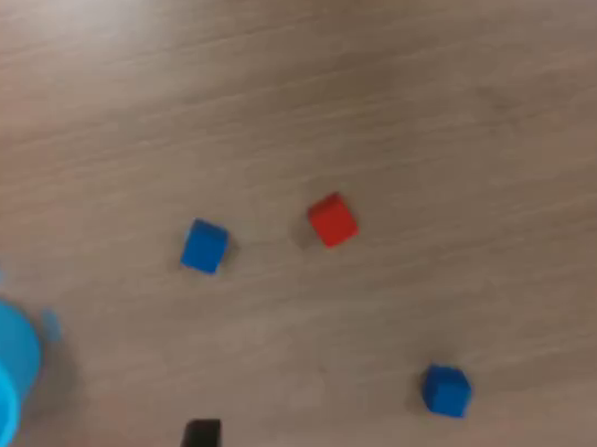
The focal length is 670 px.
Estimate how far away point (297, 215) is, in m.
0.476
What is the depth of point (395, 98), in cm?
45.7
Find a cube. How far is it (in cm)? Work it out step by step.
Location: (206, 241)
Edge pixels: (196, 268), (213, 225)
Span in the image = √((213 - 196)² + (268 - 225)²) = 46 px
True span ≈ 3.3 cm
Distance from the camera = focal length · true span / span in the image = 670 · 3.3 / 46 = 48.1 cm
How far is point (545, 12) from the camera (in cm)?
44.5
